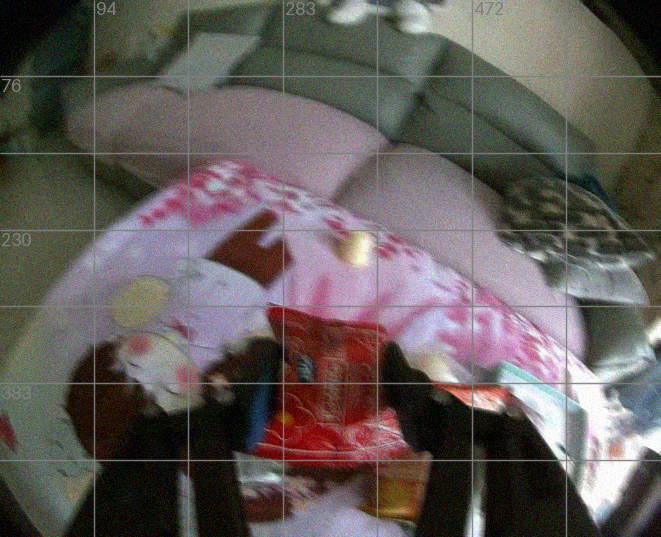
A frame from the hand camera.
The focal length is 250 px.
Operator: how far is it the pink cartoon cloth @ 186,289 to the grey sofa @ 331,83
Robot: 876 mm
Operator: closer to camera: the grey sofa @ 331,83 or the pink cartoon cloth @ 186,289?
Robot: the pink cartoon cloth
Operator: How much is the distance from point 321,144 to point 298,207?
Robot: 289 mm
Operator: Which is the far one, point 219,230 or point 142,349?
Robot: point 219,230
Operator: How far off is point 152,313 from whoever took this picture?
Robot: 194 mm
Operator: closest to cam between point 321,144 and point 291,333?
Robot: point 291,333
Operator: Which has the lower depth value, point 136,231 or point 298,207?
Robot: point 136,231
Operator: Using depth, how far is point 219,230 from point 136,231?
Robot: 109 mm
